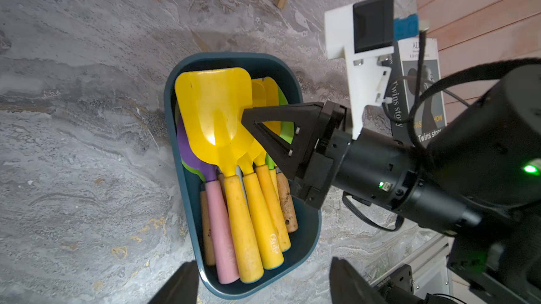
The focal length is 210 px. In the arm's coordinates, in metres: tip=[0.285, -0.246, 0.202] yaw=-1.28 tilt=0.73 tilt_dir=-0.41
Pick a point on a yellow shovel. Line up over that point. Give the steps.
Yellow shovel: pixel (212, 93)
Going straight down, the gripper lands at: (189, 204)
Error right in the picture ≈ 0.004 m
Error up in the picture ≈ 0.106 m
Picture right, in the arm's axes = (cos(yaw), sin(yaw)) = (cos(-1.28), sin(-1.28)) = (0.287, -0.958)
Picture up, in the arm's axes = (-sin(yaw), cos(yaw)) = (0.958, 0.287)
Move = error right × picture right + error up × picture up = 0.004 × (0.287, -0.958) + 0.106 × (0.958, 0.287) = (0.103, 0.027) m
Goal = tip + move = (0.285, -0.246) + (0.103, 0.027) = (0.388, -0.219) m
Distance to move = √(0.103² + 0.027²) = 0.106 m
Lined up already (within 0.02 m)? 0.106 ≥ 0.02, so no
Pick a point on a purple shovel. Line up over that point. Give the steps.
Purple shovel: pixel (227, 269)
Going straight down, the gripper lands at: (189, 204)
Error right in the picture ≈ 0.028 m
Error up in the picture ≈ -0.056 m
Picture right, in the arm's axes = (cos(yaw), sin(yaw)) = (cos(-1.28), sin(-1.28)) = (0.287, -0.958)
Picture up, in the arm's axes = (-sin(yaw), cos(yaw)) = (0.958, 0.287)
Move = error right × picture right + error up × picture up = 0.028 × (0.287, -0.958) + (-0.056) × (0.958, 0.287) = (-0.046, -0.043) m
Goal = tip + move = (0.285, -0.246) + (-0.046, -0.043) = (0.239, -0.289) m
Distance to move = √((-0.046)² + (-0.043)²) = 0.063 m
Lined up already (within 0.02 m)? 0.063 ≥ 0.02, so no
